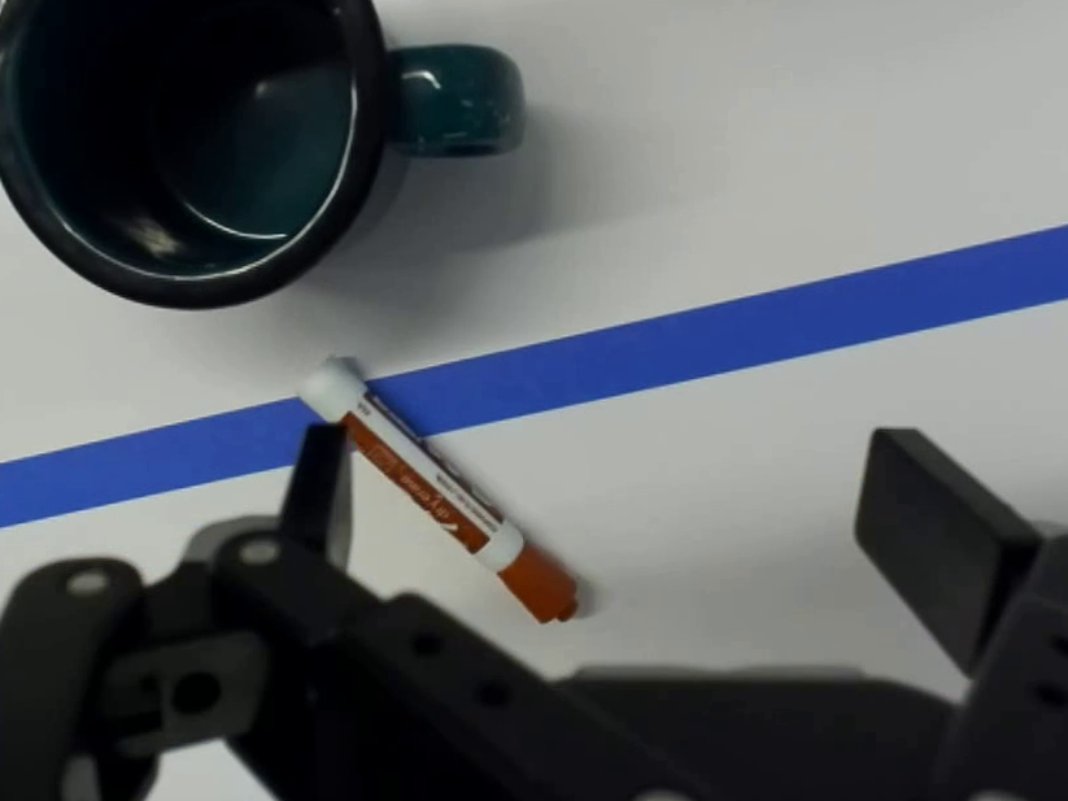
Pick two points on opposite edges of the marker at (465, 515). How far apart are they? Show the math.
True span ~ 12.4 cm
Edges: (314, 372), (571, 615)
Span in pixels = sqrt((571 - 314)**2 + (615 - 372)**2) = 354 px
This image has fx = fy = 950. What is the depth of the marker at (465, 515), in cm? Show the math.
Distance = focal length * true span / span in pixels = 950 * 12.4 / 354 = 33.3 cm
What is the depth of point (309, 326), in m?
0.33
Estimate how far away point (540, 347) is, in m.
0.33
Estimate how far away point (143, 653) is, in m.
0.11
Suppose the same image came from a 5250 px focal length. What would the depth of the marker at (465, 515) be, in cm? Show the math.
Distance = focal length * true span / span in pixels = 5250 * 12.4 / 354 = 183.9 cm
